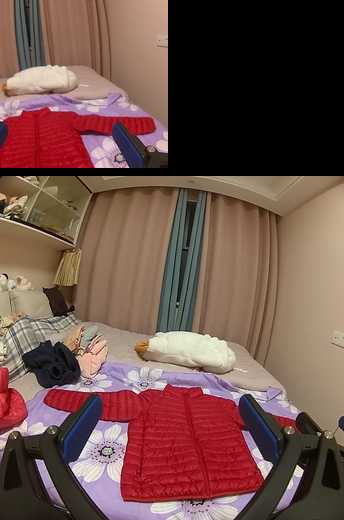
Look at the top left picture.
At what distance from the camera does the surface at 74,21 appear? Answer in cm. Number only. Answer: 142.7
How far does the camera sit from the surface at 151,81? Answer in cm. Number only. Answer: 104.7
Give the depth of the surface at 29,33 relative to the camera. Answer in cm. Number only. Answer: 133.1
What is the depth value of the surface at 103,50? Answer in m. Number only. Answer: 1.644
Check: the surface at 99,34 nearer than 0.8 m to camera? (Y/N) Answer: N
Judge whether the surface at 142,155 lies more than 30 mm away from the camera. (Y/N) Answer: Y
